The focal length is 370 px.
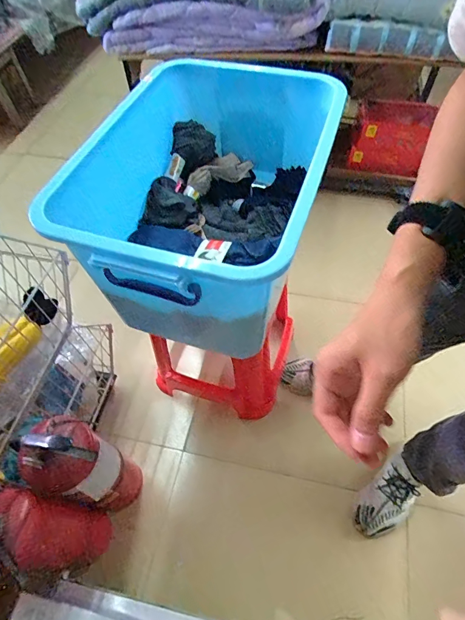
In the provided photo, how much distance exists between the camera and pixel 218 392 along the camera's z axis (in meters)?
1.00

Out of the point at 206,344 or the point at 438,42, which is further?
the point at 438,42

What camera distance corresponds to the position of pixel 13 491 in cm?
64.3

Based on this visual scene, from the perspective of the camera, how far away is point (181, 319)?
64.2 cm

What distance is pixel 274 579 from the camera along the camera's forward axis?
881mm

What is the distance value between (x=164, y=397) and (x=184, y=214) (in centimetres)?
59.7

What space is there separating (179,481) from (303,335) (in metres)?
0.61

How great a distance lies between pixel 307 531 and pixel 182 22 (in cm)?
142.2

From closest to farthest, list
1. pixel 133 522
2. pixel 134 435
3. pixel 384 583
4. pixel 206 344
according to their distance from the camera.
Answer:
pixel 206 344 → pixel 384 583 → pixel 133 522 → pixel 134 435

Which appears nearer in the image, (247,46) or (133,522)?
(133,522)

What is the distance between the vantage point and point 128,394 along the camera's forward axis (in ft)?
3.57

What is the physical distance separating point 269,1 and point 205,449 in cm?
121.2

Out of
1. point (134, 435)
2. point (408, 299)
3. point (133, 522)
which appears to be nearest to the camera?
point (408, 299)

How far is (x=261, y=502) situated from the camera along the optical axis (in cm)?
97.3

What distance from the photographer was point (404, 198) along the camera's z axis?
56.31 inches

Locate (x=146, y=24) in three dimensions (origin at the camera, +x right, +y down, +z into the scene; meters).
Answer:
(-0.257, -0.853, 1.110)

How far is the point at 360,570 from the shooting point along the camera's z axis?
2.818ft

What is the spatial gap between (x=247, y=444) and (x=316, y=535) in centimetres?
27.0

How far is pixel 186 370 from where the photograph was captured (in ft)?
3.69

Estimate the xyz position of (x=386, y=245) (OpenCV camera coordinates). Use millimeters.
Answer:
(580, -243, 1394)

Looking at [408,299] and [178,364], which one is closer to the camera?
[408,299]

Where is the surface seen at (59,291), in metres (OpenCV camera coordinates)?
(-0.360, -0.038, 0.771)

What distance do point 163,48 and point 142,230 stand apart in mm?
818
